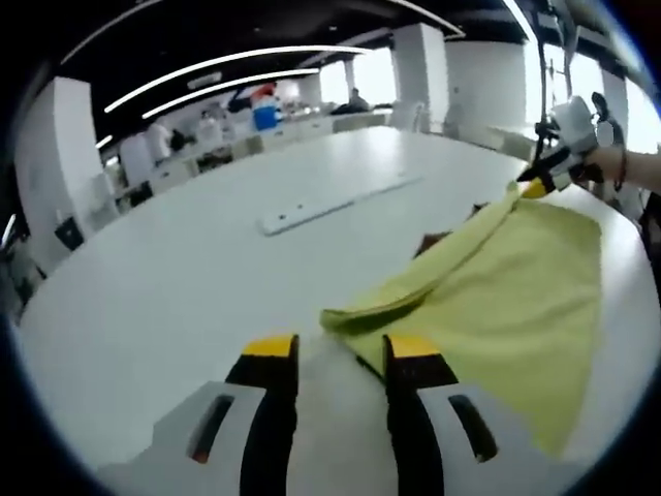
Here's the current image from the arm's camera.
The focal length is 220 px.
- z offset the white table at (155, 279) from the yellow garment at (496, 295): 6.9 cm
- the spot at pixel (166, 134) distance from viewpoint: 276.5 cm
- real distance the template at (432, 244) to the yellow garment at (496, 295): 8.3 cm
- the template at (432, 244) depth from viewpoint: 20.3 cm
- Euclidean the long flat white strip at (333, 200)–the white table at (155, 279): 27.3 cm
- depth reading for the long flat white strip at (333, 200): 31.2 cm
- farthest of the spot at pixel (212, 89) and the spot at pixel (303, 354): the spot at pixel (212, 89)
- depth reading for the spot at pixel (194, 156): 157.1 cm
